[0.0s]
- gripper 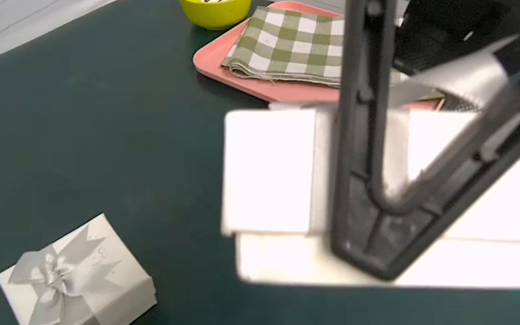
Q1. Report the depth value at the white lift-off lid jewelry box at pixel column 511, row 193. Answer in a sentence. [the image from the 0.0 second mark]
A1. The camera is 7.6 centimeters from the white lift-off lid jewelry box at pixel column 511, row 193.

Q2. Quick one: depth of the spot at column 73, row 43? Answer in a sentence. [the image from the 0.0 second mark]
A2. That's 60.4 centimeters.

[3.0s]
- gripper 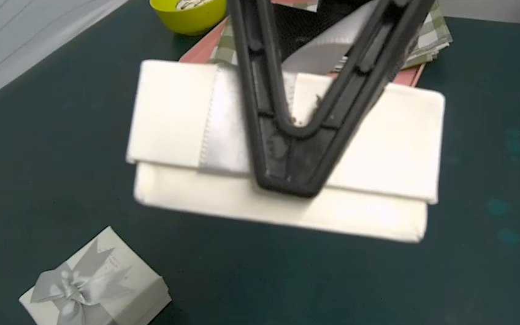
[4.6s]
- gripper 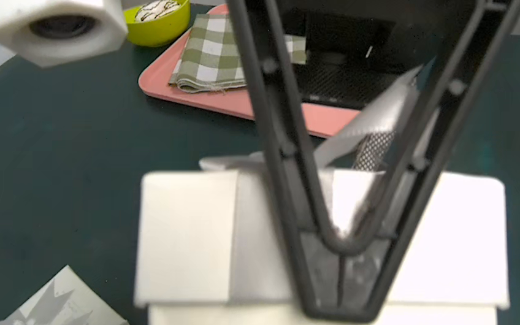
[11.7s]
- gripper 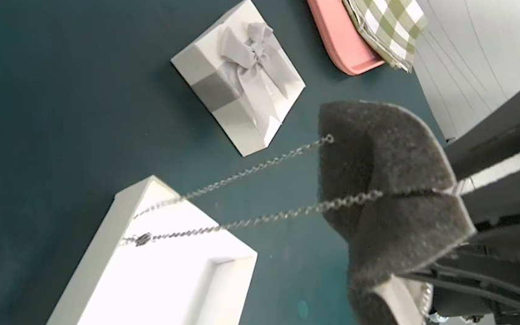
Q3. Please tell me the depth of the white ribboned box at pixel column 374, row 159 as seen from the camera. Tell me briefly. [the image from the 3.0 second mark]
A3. 9.3 centimeters from the camera.

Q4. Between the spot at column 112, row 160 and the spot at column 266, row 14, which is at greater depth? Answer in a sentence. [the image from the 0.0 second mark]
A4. The spot at column 266, row 14 is further away.

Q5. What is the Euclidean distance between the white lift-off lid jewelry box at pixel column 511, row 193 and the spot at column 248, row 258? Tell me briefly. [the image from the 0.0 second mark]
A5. Straight line: 5.5 centimeters.

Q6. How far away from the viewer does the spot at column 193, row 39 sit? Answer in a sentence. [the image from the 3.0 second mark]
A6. That's 62.2 centimeters.

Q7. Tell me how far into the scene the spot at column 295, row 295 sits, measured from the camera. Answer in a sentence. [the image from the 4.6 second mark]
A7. The spot at column 295, row 295 sits about 8.1 centimeters away.

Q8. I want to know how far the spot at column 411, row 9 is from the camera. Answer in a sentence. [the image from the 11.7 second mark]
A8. It's about 53.7 centimeters away.

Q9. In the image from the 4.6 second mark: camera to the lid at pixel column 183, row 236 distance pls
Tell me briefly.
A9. Roughly 8.6 centimeters.

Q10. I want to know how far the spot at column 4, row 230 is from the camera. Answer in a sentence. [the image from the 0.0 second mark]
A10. Its depth is about 38.5 centimeters.

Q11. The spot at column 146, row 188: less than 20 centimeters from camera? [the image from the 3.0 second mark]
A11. yes

